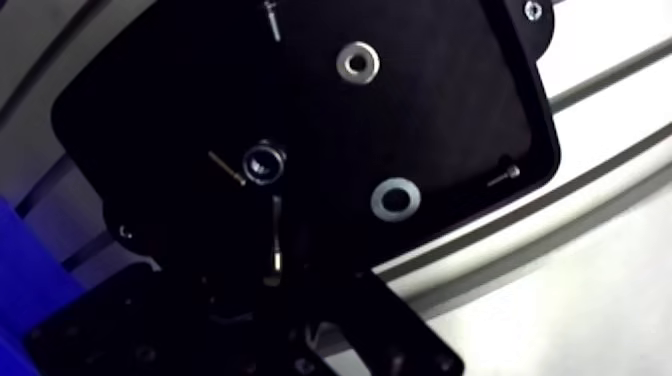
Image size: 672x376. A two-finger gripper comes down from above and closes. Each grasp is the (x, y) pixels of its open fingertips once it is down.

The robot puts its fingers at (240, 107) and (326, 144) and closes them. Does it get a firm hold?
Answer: No

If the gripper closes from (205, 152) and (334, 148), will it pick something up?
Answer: Yes

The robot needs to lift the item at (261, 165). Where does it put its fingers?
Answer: [[227, 136], [308, 175]]

